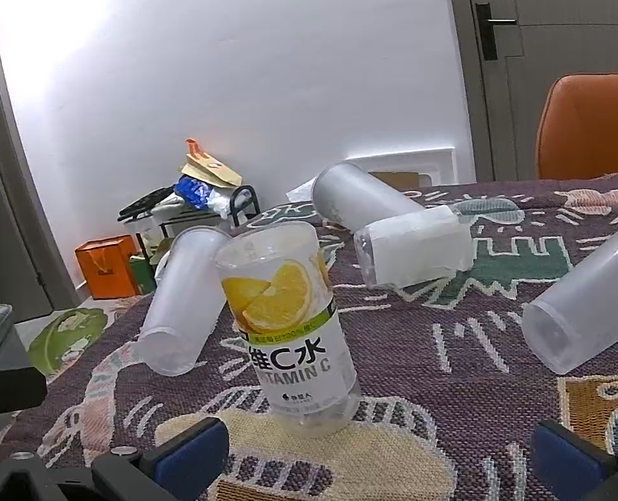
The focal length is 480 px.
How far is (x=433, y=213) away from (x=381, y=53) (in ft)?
5.100

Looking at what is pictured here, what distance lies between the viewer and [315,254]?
0.270 metres

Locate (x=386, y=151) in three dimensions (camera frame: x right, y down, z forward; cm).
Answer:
(31.3, -41.7, 195.2)

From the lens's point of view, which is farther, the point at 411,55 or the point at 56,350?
the point at 56,350

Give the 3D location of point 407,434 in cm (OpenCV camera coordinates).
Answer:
(6.1, 11.5, 27.9)

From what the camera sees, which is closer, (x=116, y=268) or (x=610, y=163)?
(x=610, y=163)

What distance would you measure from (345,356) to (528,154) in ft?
5.681

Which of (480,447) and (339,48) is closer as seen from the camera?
(480,447)

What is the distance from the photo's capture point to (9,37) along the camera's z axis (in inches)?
91.70

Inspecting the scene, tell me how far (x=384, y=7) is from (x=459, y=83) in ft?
1.405

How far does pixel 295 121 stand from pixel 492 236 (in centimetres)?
163.8

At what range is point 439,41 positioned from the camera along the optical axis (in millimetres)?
1690

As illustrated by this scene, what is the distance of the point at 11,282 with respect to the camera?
277.7cm

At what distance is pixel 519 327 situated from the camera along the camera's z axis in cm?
34.9

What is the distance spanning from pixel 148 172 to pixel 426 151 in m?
1.421

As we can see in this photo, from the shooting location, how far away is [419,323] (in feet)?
1.287

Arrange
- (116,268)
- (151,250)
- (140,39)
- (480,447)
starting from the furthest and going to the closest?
(116,268) > (151,250) > (140,39) > (480,447)

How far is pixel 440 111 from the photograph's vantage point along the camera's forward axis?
1803 mm

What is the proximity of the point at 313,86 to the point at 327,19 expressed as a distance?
29.8cm

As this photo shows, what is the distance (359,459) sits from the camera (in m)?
0.270

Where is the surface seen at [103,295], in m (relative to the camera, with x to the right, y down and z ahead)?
(-1.262, 0.241, 2.729)

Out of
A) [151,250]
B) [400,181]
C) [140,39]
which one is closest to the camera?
[400,181]

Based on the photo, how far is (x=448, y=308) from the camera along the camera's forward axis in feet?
1.321
